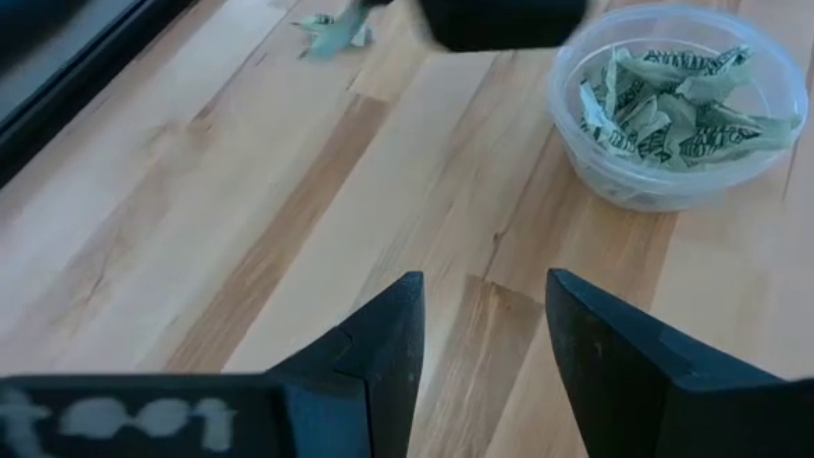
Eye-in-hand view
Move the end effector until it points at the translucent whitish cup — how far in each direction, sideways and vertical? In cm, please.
Right: 10.0 centimeters, up: 6.6 centimeters
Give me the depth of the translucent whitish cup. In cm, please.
22.4 centimeters
